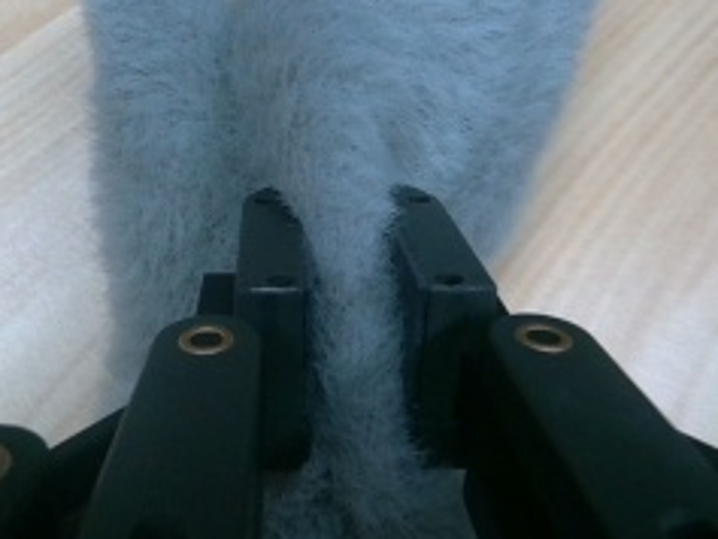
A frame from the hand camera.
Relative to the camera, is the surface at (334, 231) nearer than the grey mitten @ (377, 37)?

yes

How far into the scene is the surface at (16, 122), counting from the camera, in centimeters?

It's roughly 14.3 centimeters from the lens.

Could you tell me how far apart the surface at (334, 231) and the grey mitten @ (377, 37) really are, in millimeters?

Around 52 millimeters, point to point.

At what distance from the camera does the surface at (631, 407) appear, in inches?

That's 2.7 inches.

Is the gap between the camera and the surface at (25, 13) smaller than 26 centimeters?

yes

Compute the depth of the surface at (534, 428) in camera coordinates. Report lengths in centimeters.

Approximately 6.8 centimeters.

